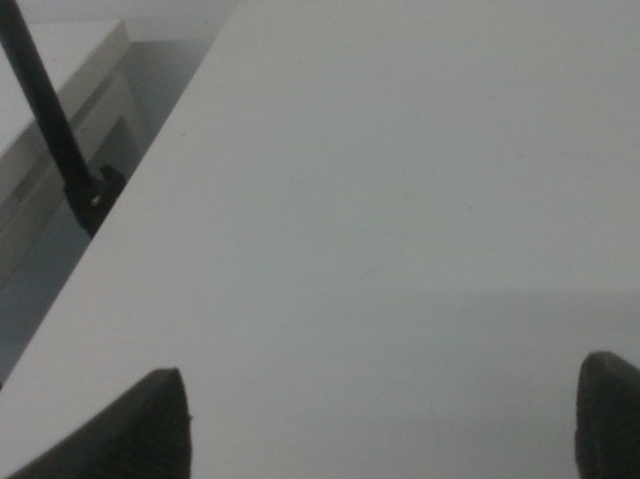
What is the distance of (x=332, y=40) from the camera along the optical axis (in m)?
0.544

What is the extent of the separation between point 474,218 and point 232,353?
0.144 meters

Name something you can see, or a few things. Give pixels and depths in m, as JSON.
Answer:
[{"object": "black rod", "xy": [41, 95], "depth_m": 0.442}]

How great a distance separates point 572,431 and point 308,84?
33.2 centimetres

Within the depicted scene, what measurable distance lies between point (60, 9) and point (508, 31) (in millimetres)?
425

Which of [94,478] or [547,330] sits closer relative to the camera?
[94,478]

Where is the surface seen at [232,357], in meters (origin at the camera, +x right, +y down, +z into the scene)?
(-0.039, 0.052, 0.288)

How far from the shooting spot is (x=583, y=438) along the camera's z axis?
4.39 inches

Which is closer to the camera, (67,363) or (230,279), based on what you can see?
(67,363)

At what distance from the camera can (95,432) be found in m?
0.094

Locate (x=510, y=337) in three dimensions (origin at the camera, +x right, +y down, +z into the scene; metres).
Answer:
(0.082, 0.043, 0.271)

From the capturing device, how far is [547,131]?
0.389 meters

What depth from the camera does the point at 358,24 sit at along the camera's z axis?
56.5 cm

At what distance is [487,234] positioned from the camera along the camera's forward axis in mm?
324

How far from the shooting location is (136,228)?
37.5cm

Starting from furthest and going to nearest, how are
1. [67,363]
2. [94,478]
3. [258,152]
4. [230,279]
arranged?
[258,152]
[230,279]
[67,363]
[94,478]

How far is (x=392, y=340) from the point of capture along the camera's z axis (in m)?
0.280

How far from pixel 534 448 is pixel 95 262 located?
24.4 cm
